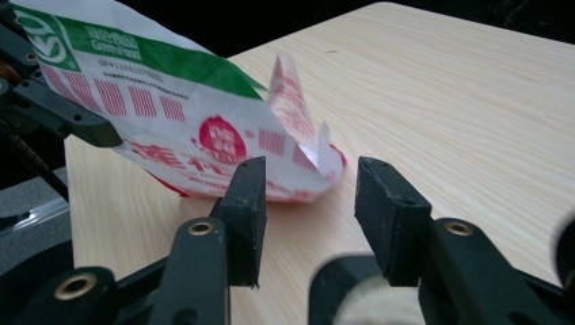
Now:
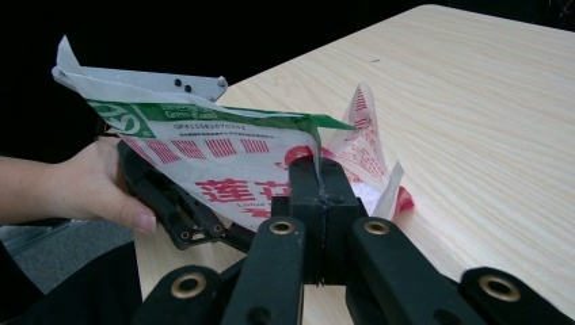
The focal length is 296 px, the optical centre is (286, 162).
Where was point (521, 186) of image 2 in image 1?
[459, 163]
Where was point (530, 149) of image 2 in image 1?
[469, 131]
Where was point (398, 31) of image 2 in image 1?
[354, 25]
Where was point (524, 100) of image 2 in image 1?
[465, 88]
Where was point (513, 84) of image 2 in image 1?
[456, 74]
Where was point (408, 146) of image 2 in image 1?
[359, 130]
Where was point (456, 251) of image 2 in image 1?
hidden
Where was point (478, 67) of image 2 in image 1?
[426, 58]
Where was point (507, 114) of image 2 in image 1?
[450, 100]
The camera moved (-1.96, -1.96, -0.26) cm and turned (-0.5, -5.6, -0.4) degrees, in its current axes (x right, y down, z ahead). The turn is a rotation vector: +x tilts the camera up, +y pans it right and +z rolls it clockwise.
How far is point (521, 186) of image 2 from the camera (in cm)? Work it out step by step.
Same point in image 1: (459, 163)
Lens distortion: small
With the camera's turn undone = (459, 163) rotated by (0.5, 5.6, 0.4) degrees = (500, 162)
Shift in y = 162 - 186 = -24 px
Pixels from centre = 162 - 162 = 0 px
Depth = (focal length * move down - pixels from centre * move ahead) / shift = (296 * (-1.96) - 0 * (-0.26)) / (-24) = (-580.16 - 0) / (-24) = -580.16 / (-24) = 24.2 cm
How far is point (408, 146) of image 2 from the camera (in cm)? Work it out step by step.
Same point in image 1: (359, 130)
Lens distortion: small
With the camera's turn undone = (359, 130) rotated by (0.5, 5.6, 0.4) degrees = (391, 127)
Shift in y = 127 - 146 = -19 px
Pixels from centre = 127 - 162 = -35 px
Depth = (focal length * move down - pixels from centre * move ahead) / shift = (296 * (-1.96) - (-35) * (-0.26)) / (-19) = (-580.16 - 9.1) / (-19) = -589.26 / (-19) = 31.0 cm
